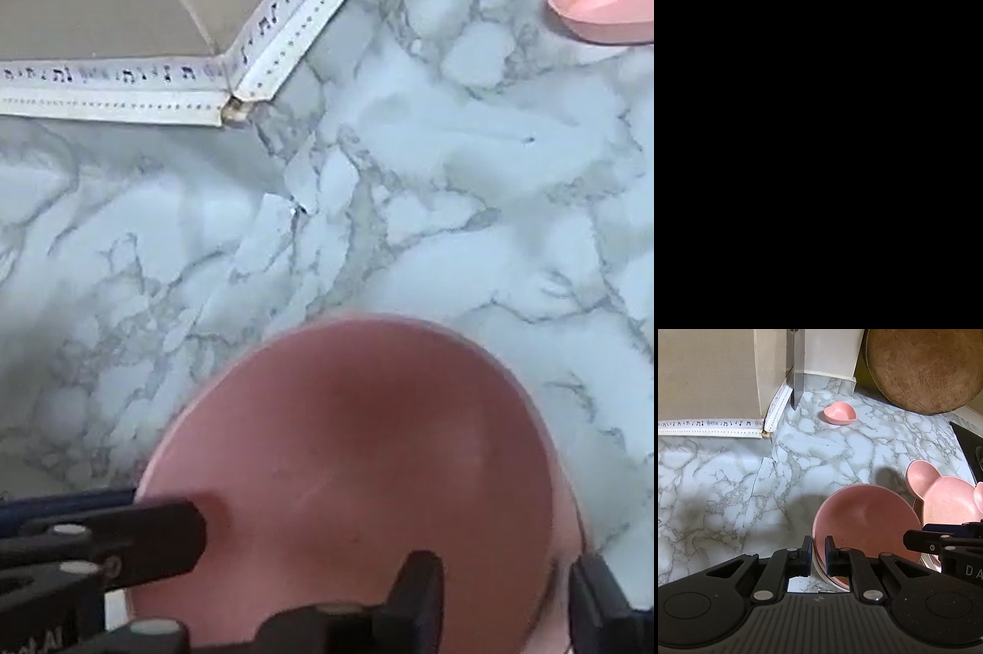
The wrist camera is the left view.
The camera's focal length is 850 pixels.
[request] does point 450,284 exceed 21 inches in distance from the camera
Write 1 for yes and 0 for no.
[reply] 0
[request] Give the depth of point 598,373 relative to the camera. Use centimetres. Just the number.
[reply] 27.9
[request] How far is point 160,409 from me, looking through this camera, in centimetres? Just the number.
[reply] 34.9
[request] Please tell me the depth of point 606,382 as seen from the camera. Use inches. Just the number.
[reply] 10.9
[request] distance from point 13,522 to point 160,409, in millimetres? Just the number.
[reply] 171
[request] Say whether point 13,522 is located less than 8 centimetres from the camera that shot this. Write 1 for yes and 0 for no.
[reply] 0
